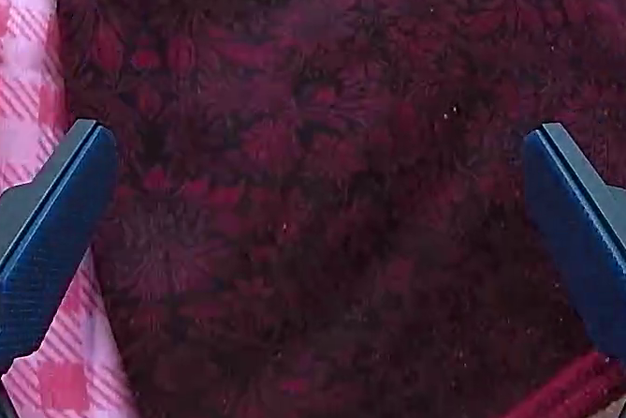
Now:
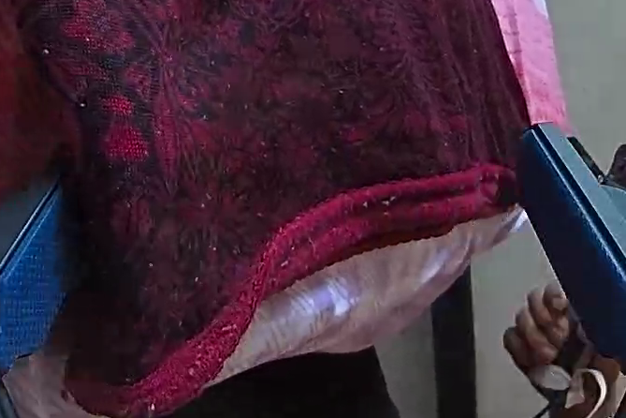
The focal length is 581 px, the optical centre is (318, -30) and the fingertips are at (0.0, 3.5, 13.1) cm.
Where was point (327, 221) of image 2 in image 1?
[558, 395]
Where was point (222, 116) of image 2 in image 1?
[378, 364]
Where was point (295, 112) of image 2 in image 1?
[501, 306]
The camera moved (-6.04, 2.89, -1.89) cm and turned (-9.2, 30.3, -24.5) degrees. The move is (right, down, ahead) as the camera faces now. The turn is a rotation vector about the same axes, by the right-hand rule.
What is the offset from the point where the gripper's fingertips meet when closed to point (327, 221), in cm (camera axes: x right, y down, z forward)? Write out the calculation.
Same point in image 1: (558, 395)
Lens distortion: large, but it has little effect on this depth
Corrected for the turn = (558, 395) rotated by (9.2, -30.3, 24.5) degrees = (79, 260)
Shift in x = 79 - 327 = -248 px
Pixels from centre = 79 - 318 = -239 px
Depth = (focal length * move right - pixels from centre * move ahead) / shift = (581 * (-6.04) - (-239) * (-1.89)) / (-248) = (-3509.24 - 451.71) / (-248) = -3960.95 / (-248) = 16.0 cm
Right of the camera: about 0.3 cm
Down from the camera: about 7.4 cm
From the fingertips = (right, down, depth) - fingertips = (0.3, 7.4, 16.0) - (0.0, 3.5, 13.1) = (0.3, 3.9, 2.9) cm
Would the fingertips close on that exact spot? no
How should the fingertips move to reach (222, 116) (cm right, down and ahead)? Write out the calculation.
Same point in image 1: (378, 364)
Lens distortion: large, but it has little effect on this depth
Corrected for the turn = (378, 364) rotated by (9.2, -30.3, 24.5) degrees = (-98, 213)
Shift in x = -98 - 222 = -320 px
Pixels from centre = -98 - 318 = -416 px
Depth = (focal length * move right - pixels from centre * move ahead) / shift = (581 * (-6.04) - (-416) * (-1.89)) / (-320) = (-3509.24 - 786.24) / (-320) = -4295.48 / (-320) = 13.4 cm
Right of the camera: about -2.3 cm
Down from the camera: about 3.5 cm
From the fingertips = (right, down, depth) - fingertips = (-2.3, 3.5, 13.4) - (0.0, 3.5, 13.1) = (-2.3, 0.0, 0.3) cm
Would the fingertips close on that exact spot? maybe
